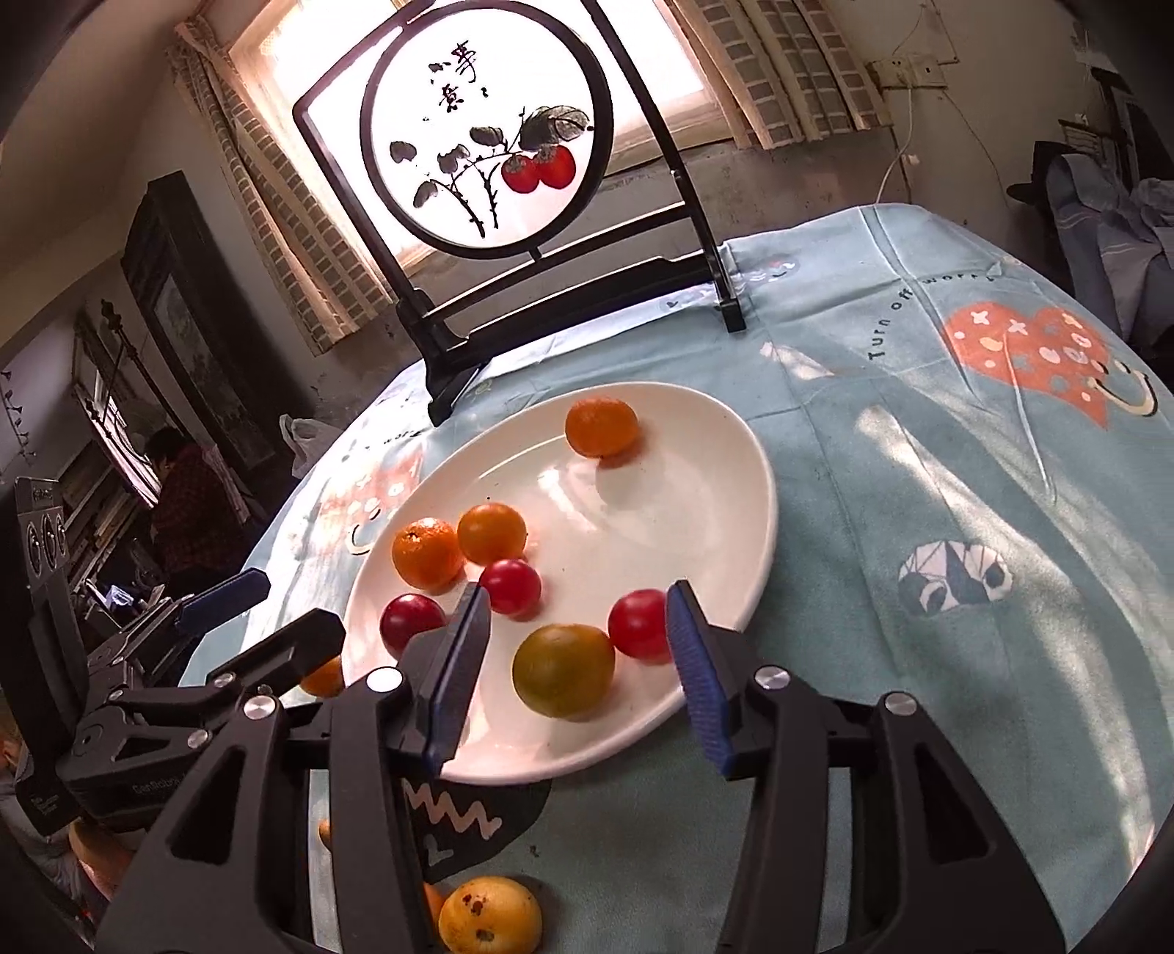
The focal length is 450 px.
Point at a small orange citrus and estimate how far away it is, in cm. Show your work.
Location: (425, 555)
Endpoints: (416, 520), (437, 588)
Span in pixels = sqrt((437 - 416)**2 + (588 - 520)**2) = 71 px
Actual span ~ 4.3 cm
Depth = focal length * actual span / span in pixels = 450 * 4.3 / 71 = 27.3 cm
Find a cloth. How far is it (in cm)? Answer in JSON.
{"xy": [894, 415], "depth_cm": 19.5}
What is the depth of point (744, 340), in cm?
35.1
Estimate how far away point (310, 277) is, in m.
1.01
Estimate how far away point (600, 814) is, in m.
0.14
